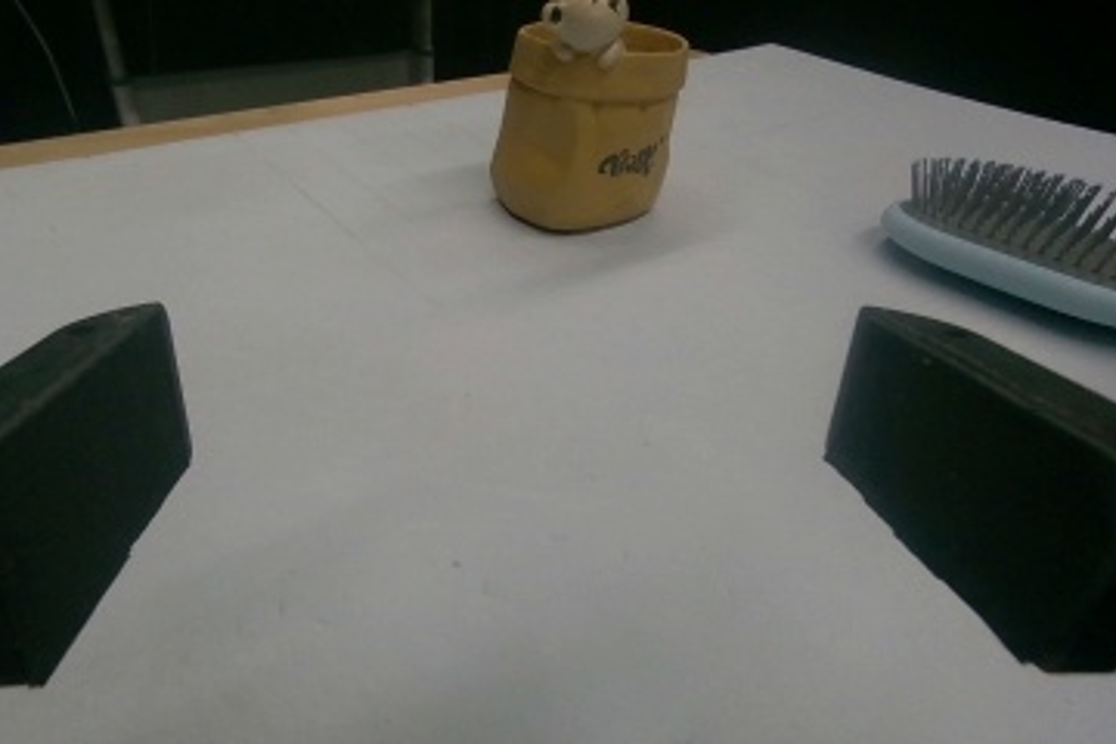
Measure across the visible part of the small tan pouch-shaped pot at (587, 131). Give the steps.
Actual span: about 7.5 cm
Edges: (506, 100), (670, 131)
Span in pixels = sqrt((670 - 506)^2 + (131 - 100)^2) = 167 px
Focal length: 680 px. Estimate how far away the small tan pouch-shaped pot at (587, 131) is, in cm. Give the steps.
Depth = focal length * actual span / span in pixels = 680 * 7.5 / 167 = 30.5 cm
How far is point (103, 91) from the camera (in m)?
1.450
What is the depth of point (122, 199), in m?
0.318
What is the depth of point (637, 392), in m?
0.224
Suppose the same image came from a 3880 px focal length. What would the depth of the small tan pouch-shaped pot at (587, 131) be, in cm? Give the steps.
Depth = focal length * actual span / span in pixels = 3880 * 7.5 / 167 = 174.3 cm
